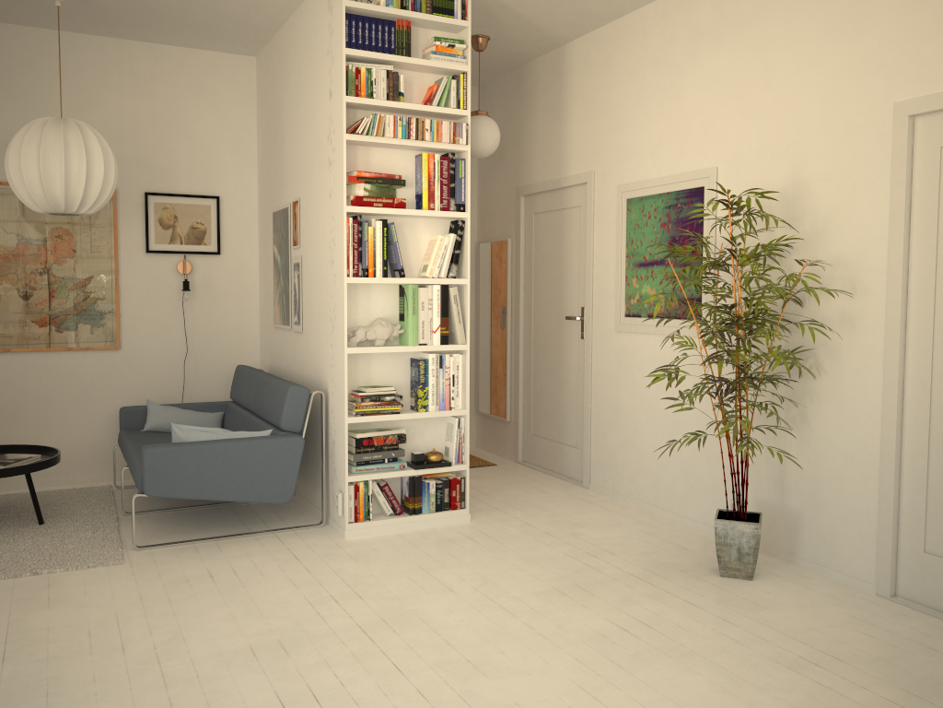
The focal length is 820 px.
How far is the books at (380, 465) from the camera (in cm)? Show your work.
Opposite edges: (348, 468), (406, 464)
Actual size ≈ 31.3 cm
Apparent size = sqrt((406 - 348)^2 + (468 - 464)^2) = 58 px
Depth = focal length * actual size / apparent size = 820 * 31.3 / 58 = 442.5 cm
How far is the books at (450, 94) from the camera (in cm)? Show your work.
Opposite edges: (454, 77), (453, 108)
Actual size ≈ 16.7 cm
Apparent size = sqrt((454 - 453)^2 + (108 - 77)^2) = 31 px
Depth = focal length * actual size / apparent size = 820 * 16.7 / 31 = 441.7 cm
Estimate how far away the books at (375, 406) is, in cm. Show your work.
Opposite edges: (349, 405), (403, 405)
Actual size ≈ 28.9 cm
Apparent size = 403 - 349 = 54 px
Depth = focal length * actual size / apparent size = 820 * 28.9 / 54 = 438.9 cm
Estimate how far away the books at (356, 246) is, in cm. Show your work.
Opposite edges: (356, 216), (356, 277)
Actual size ≈ 31.1 cm
Apparent size = 277 - 216 = 61 px
Depth = focal length * actual size / apparent size = 820 * 31.1 / 61 = 418.1 cm
